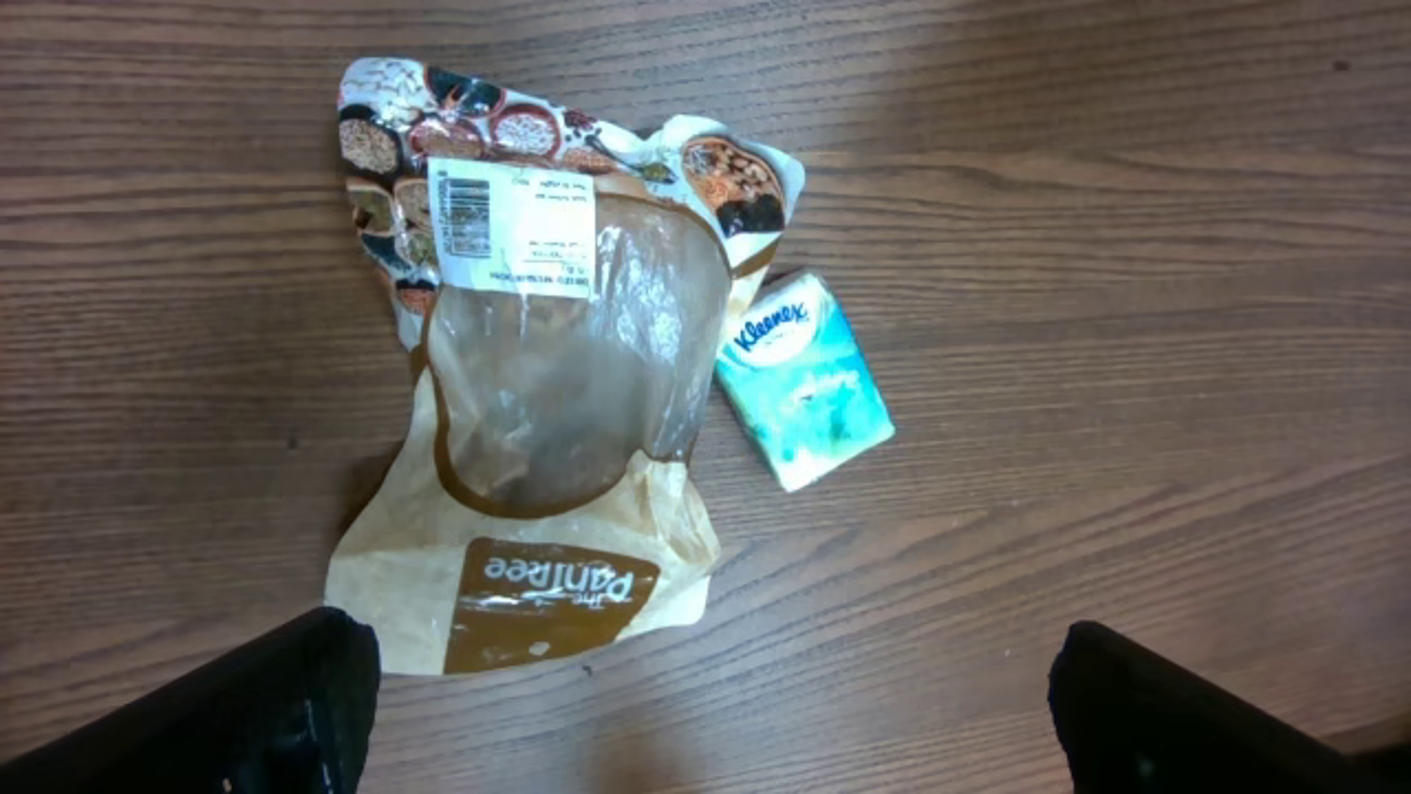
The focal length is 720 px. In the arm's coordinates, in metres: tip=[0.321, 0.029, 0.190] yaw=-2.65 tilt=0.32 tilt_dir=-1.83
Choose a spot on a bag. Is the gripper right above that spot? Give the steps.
Bag: pixel (569, 241)
Going straight down, the gripper lands at: (604, 397)
Gap right in the image ≈ -0.011 m
Gap up in the image ≈ 0.052 m
Image right, in the arm's axes = (cos(yaw), sin(yaw)) = (cos(-2.65), sin(-2.65)) = (-0.882, -0.472)
Image up, in the arm's axes = (-sin(yaw), cos(yaw)) = (0.472, -0.882)
Move = gap right × image right + gap up × image up = -0.011 × (-0.882, -0.472) + 0.052 × (0.472, -0.882) = (0.034, -0.041) m
Target = tip + move = (0.321, 0.029) + (0.034, -0.041) = (0.355, -0.012) m
Length of the move = √(0.034² + (-0.041)²) = 0.053 m
Lined up (within 0.02 m)? 0.053 ≥ 0.02, so no
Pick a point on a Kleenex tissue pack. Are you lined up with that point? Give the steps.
Kleenex tissue pack: pixel (790, 367)
Going straight down, the gripper lands at: (604, 397)
Gap right in the image ≈ 0.072 m
Gap up in the image ≈ 0.006 m
Image right, in the arm's axes = (cos(yaw), sin(yaw)) = (cos(-2.65), sin(-2.65)) = (-0.882, -0.472)
Image up, in the arm's axes = (-sin(yaw), cos(yaw)) = (0.472, -0.882)
Move = gap right × image right + gap up × image up = 0.072 × (-0.882, -0.472) + 0.006 × (0.472, -0.882) = (-0.061, -0.039) m
Target = tip + move = (0.321, 0.029) + (-0.061, -0.039) = (0.260, -0.010) m
Length of the move = √((-0.061)² + (-0.039)²) = 0.072 m
Lined up (within 0.02 m)? 0.072 ≥ 0.02, so no
